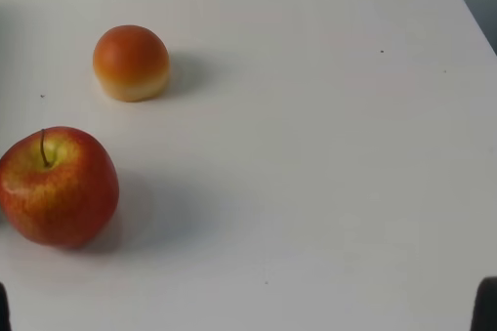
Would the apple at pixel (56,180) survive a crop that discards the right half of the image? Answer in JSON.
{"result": "yes"}
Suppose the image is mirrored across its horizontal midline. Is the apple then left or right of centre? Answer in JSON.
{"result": "left"}
